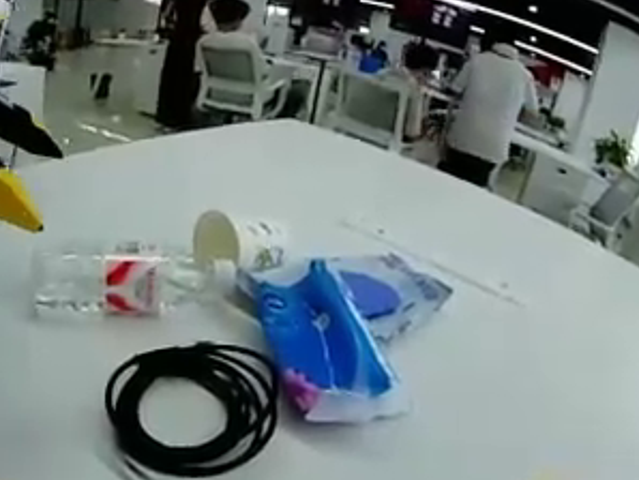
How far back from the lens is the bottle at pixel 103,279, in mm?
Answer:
About 334 millimetres.
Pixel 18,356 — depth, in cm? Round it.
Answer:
I'd say 28 centimetres.
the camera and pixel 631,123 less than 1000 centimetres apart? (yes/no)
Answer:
Yes
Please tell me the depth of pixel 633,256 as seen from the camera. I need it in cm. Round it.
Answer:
Its depth is about 252 centimetres.
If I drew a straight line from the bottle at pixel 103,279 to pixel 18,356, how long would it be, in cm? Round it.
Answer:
Best guess: 9 centimetres.
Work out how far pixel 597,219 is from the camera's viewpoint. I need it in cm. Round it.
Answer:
Estimated at 251 centimetres.
